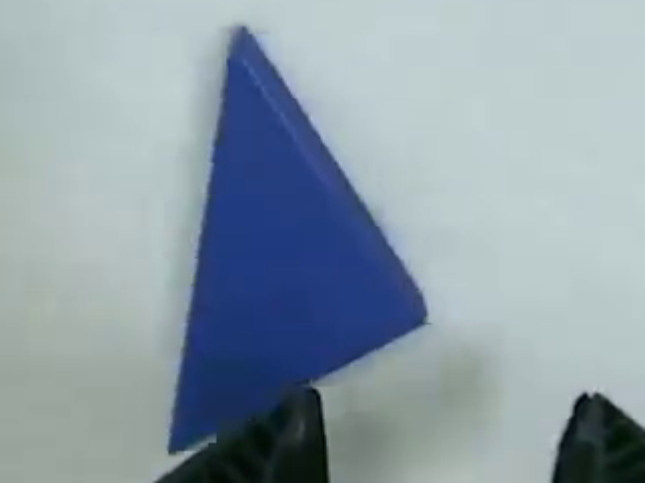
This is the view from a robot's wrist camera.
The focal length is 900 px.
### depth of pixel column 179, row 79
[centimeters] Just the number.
13.0

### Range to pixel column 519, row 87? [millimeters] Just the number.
123

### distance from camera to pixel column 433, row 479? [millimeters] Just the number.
145

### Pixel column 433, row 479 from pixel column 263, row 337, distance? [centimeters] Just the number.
3.8

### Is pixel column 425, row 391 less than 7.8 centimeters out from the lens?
nope

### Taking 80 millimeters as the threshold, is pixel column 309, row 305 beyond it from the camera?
yep

